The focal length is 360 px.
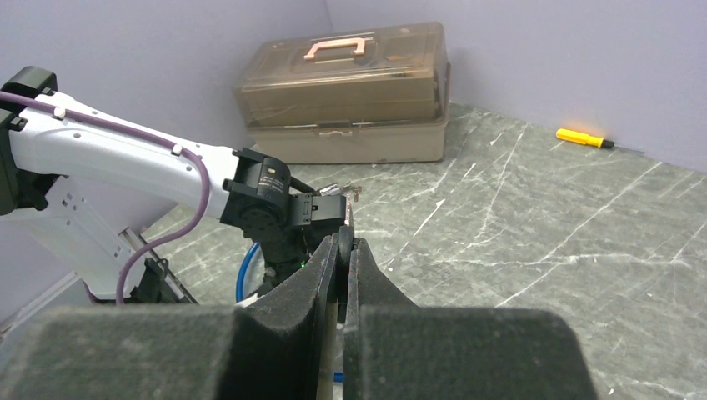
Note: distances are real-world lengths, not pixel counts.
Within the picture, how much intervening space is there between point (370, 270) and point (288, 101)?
655 mm

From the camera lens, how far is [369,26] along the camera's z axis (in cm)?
90.6

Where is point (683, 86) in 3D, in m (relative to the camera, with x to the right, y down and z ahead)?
(0.493, -0.171, 0.546)

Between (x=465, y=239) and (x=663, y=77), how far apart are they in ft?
1.29

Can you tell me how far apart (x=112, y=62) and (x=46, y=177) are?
39.4 centimetres

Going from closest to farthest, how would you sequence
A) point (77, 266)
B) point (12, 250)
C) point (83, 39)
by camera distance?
point (77, 266) < point (83, 39) < point (12, 250)

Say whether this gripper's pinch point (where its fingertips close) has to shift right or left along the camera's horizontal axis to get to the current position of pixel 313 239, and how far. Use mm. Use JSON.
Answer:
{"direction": "left", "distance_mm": 46}

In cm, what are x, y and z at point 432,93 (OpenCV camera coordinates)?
(12.8, -18.5, 63.8)

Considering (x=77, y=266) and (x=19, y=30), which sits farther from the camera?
(x=19, y=30)

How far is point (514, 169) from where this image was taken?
0.70 metres

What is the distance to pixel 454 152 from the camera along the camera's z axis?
759 millimetres

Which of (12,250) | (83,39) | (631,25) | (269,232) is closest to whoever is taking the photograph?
(269,232)

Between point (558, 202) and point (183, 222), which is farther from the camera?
point (183, 222)

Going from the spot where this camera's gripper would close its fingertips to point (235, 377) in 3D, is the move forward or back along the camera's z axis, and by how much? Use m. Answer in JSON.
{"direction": "back", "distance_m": 0.116}

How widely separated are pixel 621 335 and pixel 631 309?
0.141 feet

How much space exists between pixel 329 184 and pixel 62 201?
458mm

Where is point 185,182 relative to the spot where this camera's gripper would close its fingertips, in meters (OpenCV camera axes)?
(-0.163, -0.035, 0.200)

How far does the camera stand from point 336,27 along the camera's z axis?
1.00m

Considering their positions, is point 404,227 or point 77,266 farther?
point 404,227

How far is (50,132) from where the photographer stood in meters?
0.30

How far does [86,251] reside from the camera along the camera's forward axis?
43.3 centimetres

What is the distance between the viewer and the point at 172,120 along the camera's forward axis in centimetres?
78.2

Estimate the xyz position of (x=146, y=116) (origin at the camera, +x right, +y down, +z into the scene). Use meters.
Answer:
(-0.441, -0.170, 0.741)

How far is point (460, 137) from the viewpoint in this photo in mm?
787

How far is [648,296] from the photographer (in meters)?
0.50

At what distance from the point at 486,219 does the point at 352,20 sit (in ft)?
2.07

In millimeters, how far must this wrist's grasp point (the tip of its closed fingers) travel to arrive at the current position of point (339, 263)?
34
